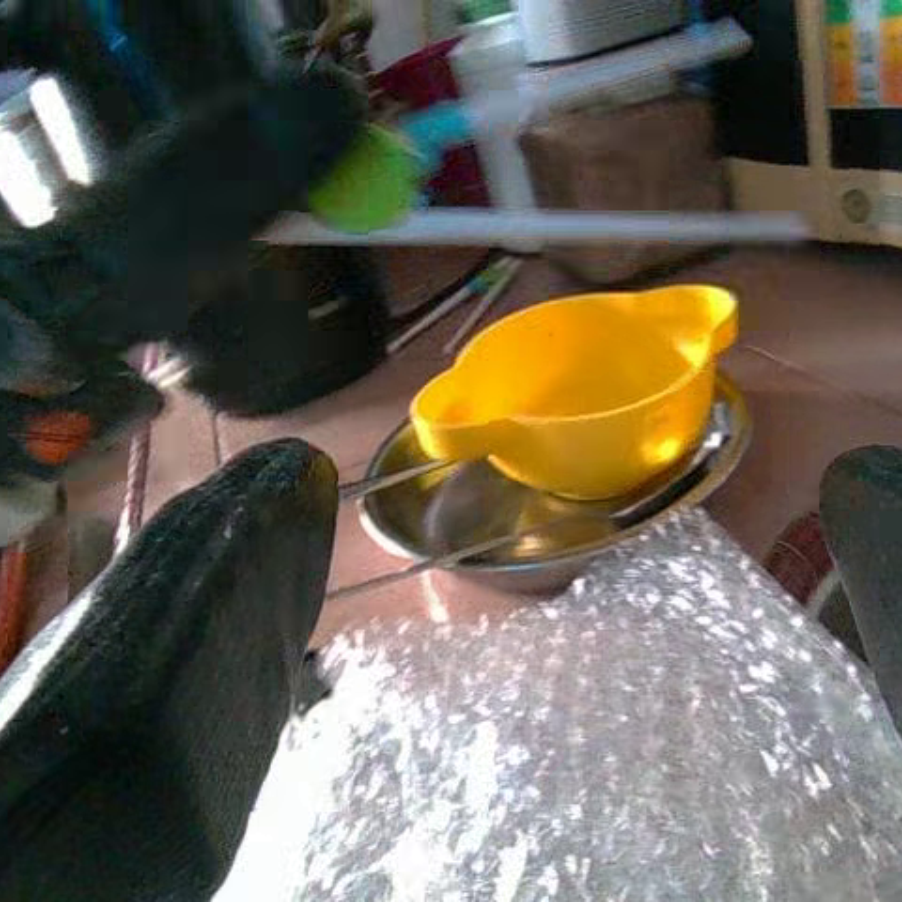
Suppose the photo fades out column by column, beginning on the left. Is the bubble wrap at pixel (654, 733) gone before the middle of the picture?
no
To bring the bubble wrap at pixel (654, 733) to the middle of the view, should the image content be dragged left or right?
left
